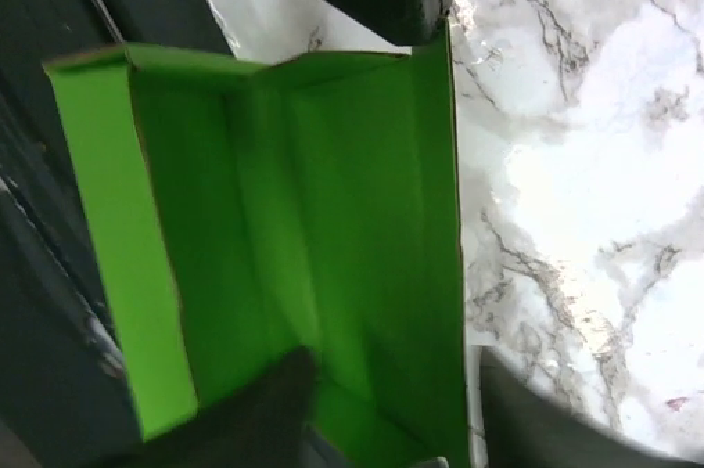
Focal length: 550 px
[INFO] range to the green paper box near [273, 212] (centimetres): 19
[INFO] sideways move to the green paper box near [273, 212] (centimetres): left by 4
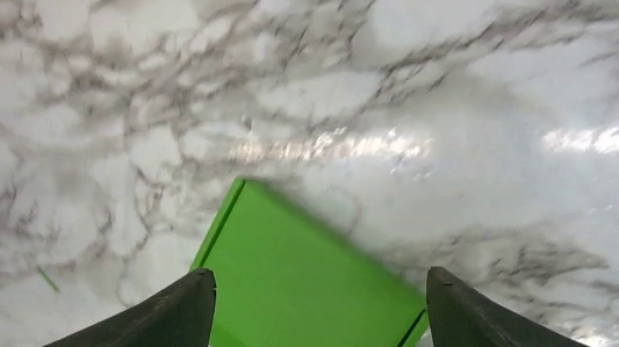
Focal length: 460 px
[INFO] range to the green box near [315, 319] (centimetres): 24
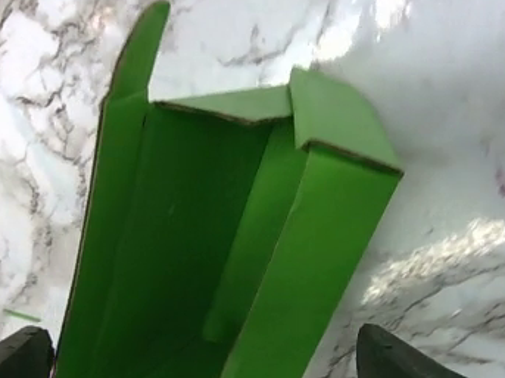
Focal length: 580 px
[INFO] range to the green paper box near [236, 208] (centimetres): 22
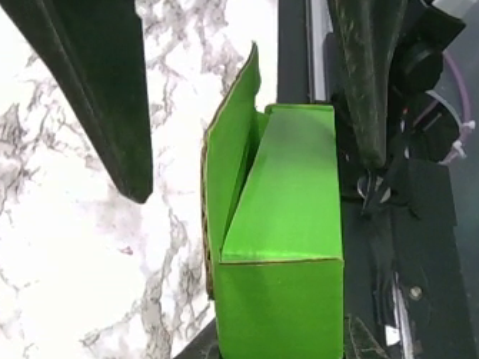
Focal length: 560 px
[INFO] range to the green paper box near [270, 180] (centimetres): 13
